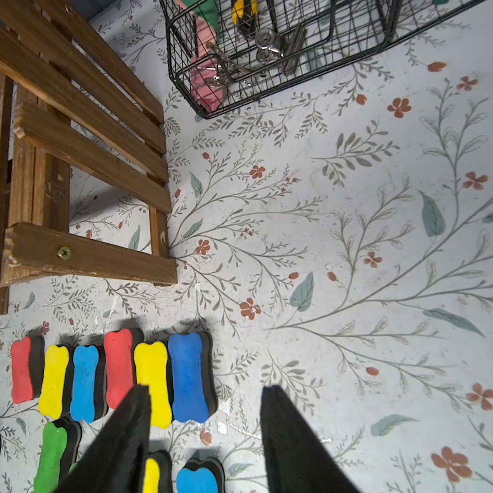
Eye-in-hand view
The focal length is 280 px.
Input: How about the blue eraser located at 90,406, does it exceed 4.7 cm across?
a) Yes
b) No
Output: b)
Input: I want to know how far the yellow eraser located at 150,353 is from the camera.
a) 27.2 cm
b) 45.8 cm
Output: a)
